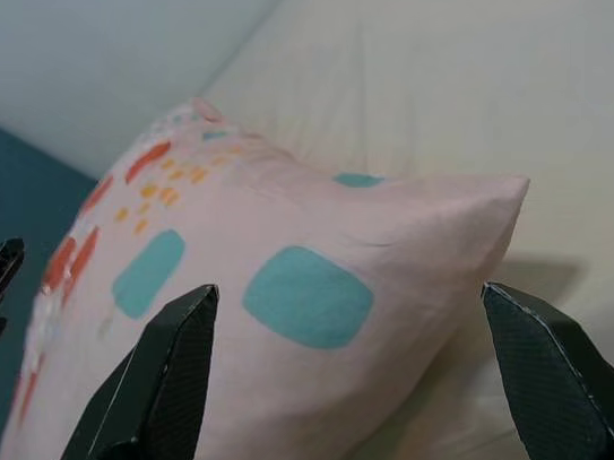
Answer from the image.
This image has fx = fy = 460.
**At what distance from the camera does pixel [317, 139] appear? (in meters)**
Estimated at 0.520 m.

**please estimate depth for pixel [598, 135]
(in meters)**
It's 0.222 m away.

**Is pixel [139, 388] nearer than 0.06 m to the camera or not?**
no

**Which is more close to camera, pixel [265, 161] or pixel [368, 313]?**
Pixel [368, 313].

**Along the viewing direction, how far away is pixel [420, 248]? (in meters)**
Roughly 0.167 m from the viewpoint.

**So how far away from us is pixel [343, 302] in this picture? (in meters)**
Approximately 0.172 m.

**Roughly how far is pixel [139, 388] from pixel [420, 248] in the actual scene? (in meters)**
About 0.117 m, straight-line.

